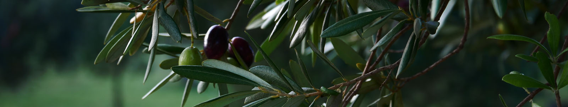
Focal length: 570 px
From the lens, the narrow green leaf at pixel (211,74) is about 0.37 m away.
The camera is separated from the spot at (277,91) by 0.39 m.
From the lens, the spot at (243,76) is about 0.38 m away.
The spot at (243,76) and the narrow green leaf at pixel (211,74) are 0.02 m apart.
